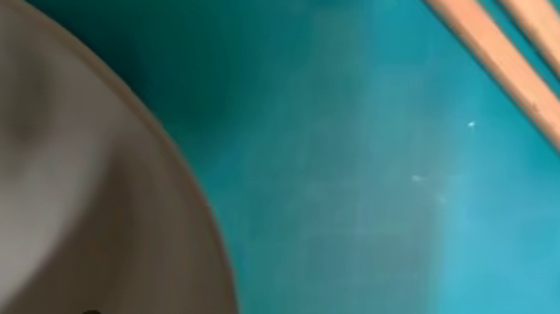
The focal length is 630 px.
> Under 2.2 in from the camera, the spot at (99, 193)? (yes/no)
No.
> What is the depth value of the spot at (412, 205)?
5.7 in.
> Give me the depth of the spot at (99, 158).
4.9 in.
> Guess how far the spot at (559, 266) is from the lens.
6.2 in.
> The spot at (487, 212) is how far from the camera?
5.9 in.
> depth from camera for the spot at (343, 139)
5.3 in.
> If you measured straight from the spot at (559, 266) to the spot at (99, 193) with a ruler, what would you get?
4.4 in.
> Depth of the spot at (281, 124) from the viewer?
5.2 in.
